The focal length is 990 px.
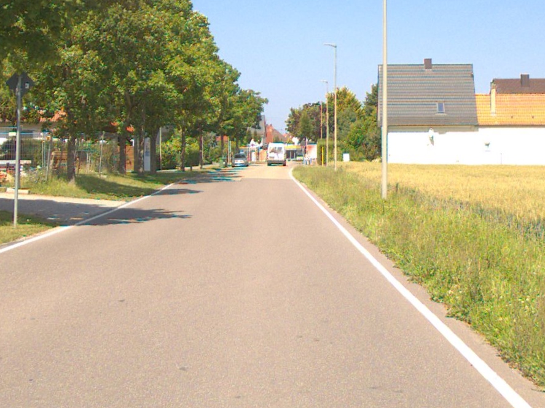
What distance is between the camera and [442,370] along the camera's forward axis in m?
7.33

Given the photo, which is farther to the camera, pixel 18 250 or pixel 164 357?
pixel 18 250

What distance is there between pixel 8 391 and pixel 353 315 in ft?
13.0

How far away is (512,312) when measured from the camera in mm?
7943

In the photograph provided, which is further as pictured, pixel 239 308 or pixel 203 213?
pixel 203 213

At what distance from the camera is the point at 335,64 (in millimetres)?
63420

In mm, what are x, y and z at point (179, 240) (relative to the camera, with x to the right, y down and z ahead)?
(-1661, 620, 17907)

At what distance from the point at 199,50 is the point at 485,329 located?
47.7 m

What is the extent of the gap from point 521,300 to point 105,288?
4763 mm

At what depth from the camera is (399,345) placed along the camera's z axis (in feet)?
26.8

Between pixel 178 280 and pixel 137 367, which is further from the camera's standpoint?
pixel 178 280

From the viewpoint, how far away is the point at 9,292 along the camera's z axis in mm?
11005

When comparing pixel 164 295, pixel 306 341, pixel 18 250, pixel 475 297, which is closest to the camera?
pixel 306 341

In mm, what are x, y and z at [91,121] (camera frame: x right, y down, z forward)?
(-6278, -2744, 34613)

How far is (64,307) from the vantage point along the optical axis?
1001cm

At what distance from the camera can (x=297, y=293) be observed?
1116 cm

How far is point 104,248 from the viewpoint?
640 inches

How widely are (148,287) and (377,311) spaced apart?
3.01m

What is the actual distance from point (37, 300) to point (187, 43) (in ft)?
154

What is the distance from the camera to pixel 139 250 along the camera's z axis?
15923 millimetres

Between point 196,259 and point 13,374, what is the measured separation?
7571 mm

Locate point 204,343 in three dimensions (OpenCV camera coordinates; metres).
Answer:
(-0.55, 1.09, 8.18)

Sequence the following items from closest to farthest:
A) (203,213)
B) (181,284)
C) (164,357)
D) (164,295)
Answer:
(164,357) → (164,295) → (181,284) → (203,213)
